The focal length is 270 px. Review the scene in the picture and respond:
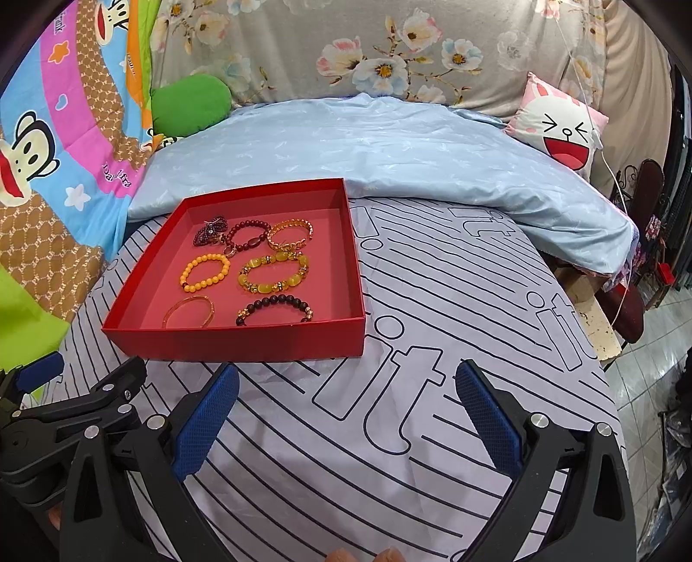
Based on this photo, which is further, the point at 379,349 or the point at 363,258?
the point at 363,258

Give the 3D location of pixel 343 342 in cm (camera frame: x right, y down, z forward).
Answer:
(-0.3, 3.8, 19.3)

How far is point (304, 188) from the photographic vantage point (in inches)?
13.55

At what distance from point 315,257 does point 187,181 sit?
0.32 meters

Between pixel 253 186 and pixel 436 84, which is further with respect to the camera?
pixel 436 84

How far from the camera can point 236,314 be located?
244 millimetres

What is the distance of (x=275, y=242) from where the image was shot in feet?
1.05

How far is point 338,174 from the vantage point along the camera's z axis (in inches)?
15.07

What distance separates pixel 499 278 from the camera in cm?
27.3

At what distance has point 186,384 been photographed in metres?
0.19

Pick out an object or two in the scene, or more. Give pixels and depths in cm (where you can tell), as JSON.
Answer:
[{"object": "orange bead bracelet", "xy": [205, 269]}, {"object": "thin gold bangle", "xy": [189, 311]}, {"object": "white-pink face cushion", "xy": [562, 126]}, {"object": "yellow stone bracelet", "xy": [274, 269]}, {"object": "light blue quilt", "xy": [381, 146], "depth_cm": 48.5}, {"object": "shallow red box", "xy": [242, 341], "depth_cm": 18.3}]

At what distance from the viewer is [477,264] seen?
0.952 ft

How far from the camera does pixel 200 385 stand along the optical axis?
19.2cm

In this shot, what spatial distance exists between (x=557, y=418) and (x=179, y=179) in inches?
25.43

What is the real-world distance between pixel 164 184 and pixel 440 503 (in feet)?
1.97

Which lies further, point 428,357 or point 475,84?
point 475,84

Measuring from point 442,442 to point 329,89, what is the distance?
1164 millimetres

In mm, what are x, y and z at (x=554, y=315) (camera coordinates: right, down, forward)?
(230, 27, 232)
